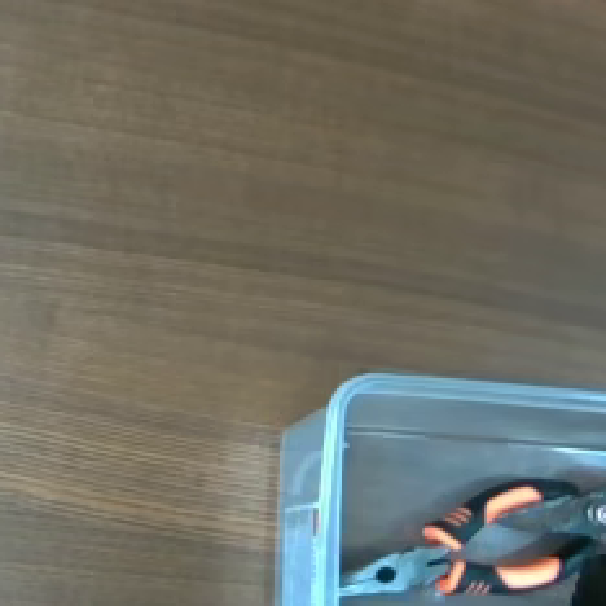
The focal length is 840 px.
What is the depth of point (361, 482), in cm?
43.5
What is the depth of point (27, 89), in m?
0.455
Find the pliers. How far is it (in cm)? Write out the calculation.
Location: (604, 519)
Edges: (554, 481), (555, 582)
Span in the image = √((555 - 554)² + (582 - 481)²) = 101 px
Actual span ≈ 5.1 cm
Depth = focal length × actual span / span in the image = 840 × 5.1 / 101 = 42.4 cm
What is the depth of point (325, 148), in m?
0.481
